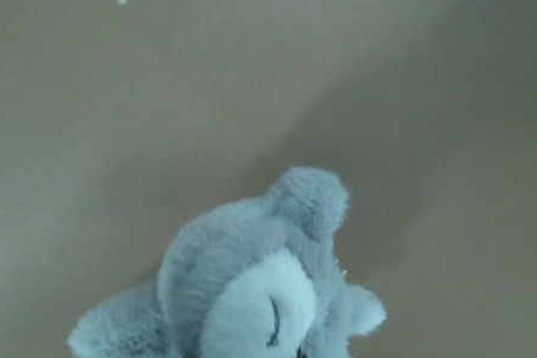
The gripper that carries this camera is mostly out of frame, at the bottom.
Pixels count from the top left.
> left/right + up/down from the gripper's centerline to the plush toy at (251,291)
0.3 cm to the right, then 3.2 cm up.
